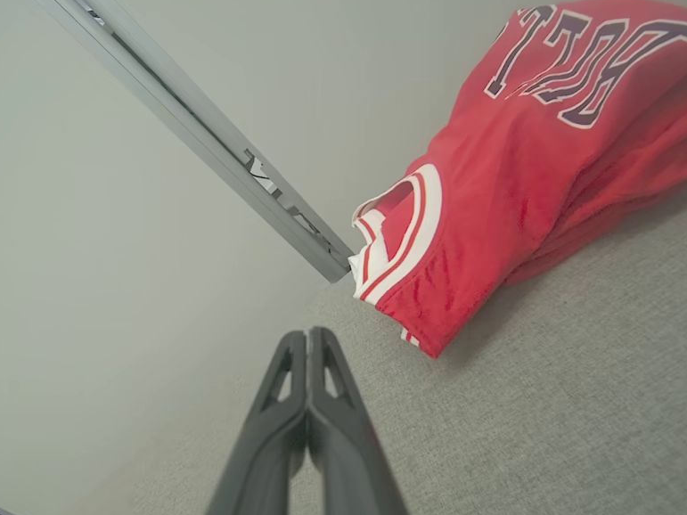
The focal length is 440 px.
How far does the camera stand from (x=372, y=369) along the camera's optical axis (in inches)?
11.59

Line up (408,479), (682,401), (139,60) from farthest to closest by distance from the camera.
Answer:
(139,60) > (408,479) > (682,401)

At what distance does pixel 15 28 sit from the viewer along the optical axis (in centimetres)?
56.2

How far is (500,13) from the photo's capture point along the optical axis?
0.640 metres

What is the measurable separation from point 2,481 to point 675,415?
121.5 centimetres

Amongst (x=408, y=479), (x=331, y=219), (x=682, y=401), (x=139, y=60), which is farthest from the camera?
(x=331, y=219)

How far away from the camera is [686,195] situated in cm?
23.0

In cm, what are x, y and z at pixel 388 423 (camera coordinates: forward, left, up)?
(24.9, -2.5, -9.4)

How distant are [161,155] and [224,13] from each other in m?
0.222

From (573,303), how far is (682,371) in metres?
0.059

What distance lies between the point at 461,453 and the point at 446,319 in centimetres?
6.4

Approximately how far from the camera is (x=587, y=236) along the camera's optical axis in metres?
0.248

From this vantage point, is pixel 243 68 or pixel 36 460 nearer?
pixel 243 68

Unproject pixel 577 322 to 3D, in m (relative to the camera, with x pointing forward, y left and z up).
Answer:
(0.218, -0.111, -0.031)

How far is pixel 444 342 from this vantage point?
230 millimetres

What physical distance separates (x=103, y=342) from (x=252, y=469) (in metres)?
0.841

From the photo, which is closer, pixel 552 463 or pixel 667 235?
pixel 552 463

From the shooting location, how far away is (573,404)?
0.192 meters

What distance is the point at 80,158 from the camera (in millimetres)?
644

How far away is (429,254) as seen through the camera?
0.253 meters

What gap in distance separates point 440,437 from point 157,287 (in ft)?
2.115

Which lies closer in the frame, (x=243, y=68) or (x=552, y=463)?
(x=552, y=463)

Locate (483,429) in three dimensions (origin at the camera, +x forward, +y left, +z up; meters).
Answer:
(0.210, -0.065, -0.081)
